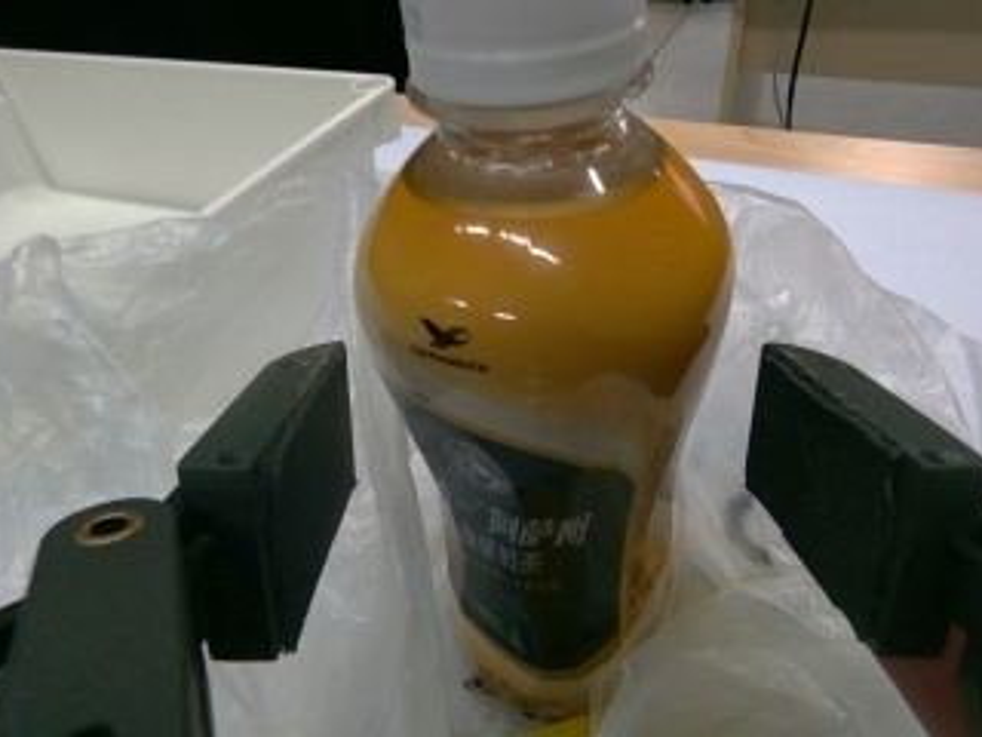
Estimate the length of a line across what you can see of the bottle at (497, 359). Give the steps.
True size ≈ 4.3 cm
Edges: (375, 359), (713, 359)
Apparent size = 713 − 375 = 338 px
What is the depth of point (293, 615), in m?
0.08
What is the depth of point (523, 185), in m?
0.08
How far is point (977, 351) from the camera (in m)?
0.19
